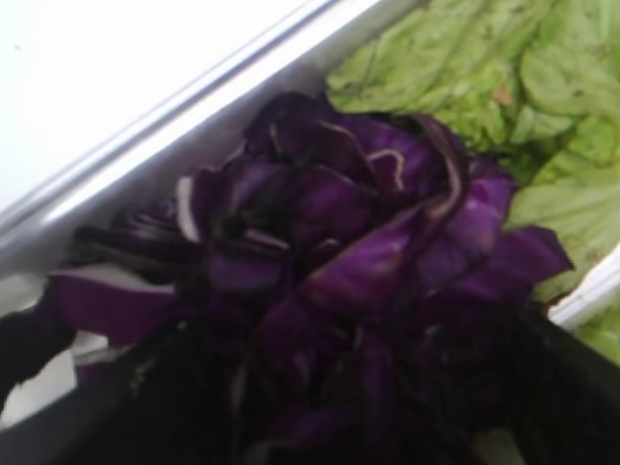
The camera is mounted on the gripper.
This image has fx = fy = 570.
For a student exercise: find the displacement, in the gripper frame, from the fingertips to the dark purple cabbage at pixel (351, 236).
Options: 0 inches to the left, 1 inch down, 0 inches forward | 0 inches to the left, 1 inch up, 0 inches forward
0 inches to the left, 1 inch up, 0 inches forward

